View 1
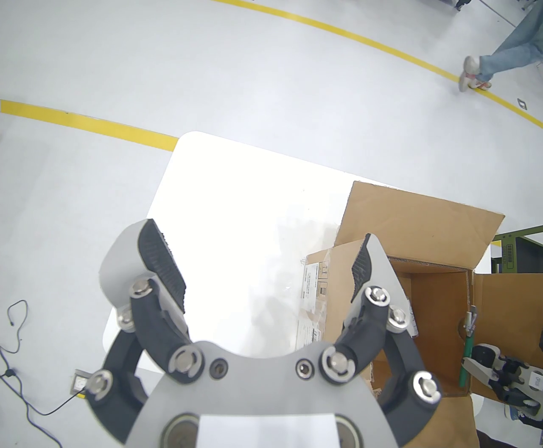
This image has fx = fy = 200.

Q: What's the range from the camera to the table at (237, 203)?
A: 20.9 in
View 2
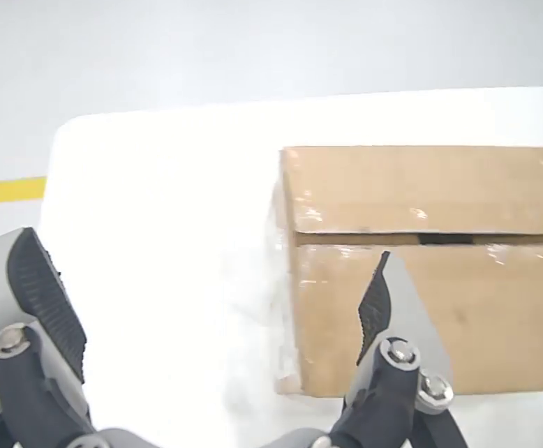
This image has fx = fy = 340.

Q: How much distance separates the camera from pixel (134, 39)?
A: 61.7 in
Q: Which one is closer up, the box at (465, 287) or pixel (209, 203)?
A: the box at (465, 287)
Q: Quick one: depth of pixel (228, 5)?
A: 69.5 in
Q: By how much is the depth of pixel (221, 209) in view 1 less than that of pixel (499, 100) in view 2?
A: 5.6 in
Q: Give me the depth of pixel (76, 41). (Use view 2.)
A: 59.9 in
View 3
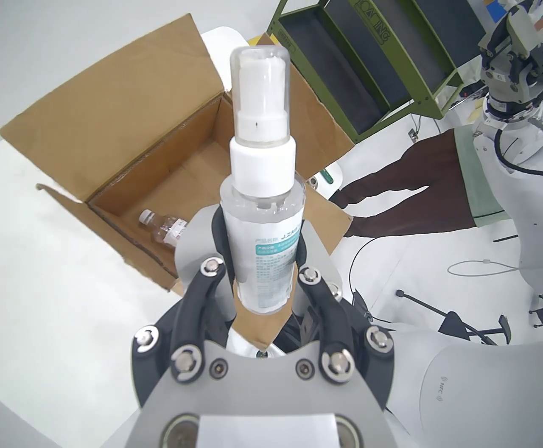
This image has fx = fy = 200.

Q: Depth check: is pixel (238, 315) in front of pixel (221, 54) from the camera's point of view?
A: yes
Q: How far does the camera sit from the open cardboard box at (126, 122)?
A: 11.1 in
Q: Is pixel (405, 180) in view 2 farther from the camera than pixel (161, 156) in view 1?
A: no
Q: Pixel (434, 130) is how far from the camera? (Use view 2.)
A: 24.0 in
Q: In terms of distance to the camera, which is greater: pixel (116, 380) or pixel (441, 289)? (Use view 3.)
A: pixel (441, 289)
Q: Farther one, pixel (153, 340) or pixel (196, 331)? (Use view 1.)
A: pixel (196, 331)
